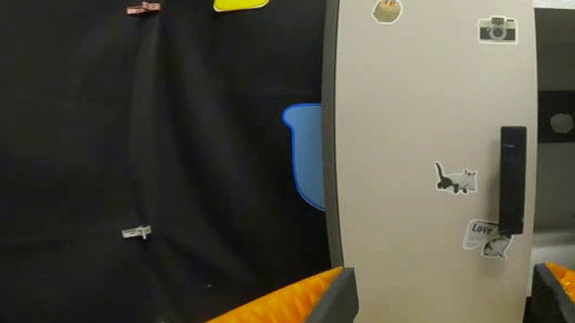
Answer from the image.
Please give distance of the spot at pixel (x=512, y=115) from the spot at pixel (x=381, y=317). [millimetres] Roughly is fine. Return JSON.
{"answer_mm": 381}
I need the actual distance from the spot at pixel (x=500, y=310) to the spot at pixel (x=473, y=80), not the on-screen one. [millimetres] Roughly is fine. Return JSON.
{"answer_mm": 368}
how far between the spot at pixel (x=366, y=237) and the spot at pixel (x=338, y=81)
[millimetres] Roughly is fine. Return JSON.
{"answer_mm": 228}
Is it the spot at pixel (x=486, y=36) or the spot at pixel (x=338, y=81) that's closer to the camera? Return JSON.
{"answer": "spot at pixel (x=486, y=36)"}
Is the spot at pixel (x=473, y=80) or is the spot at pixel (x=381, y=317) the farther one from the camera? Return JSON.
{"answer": "spot at pixel (x=381, y=317)"}
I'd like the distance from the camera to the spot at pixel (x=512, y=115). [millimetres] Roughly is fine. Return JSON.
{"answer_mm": 350}
